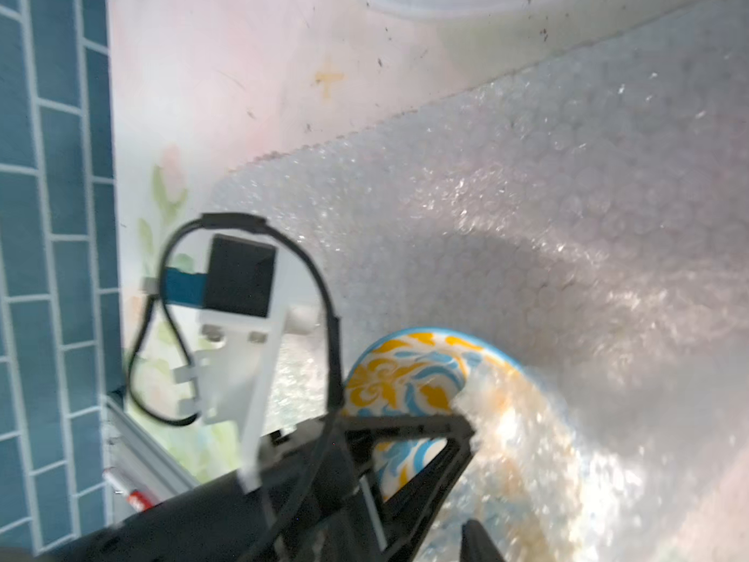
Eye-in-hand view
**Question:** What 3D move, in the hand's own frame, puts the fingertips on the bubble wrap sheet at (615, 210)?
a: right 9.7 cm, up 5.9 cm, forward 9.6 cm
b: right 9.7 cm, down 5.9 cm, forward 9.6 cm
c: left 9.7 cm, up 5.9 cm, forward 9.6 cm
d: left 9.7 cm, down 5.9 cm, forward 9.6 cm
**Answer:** a

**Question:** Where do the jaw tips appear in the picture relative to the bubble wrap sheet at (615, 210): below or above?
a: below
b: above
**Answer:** a

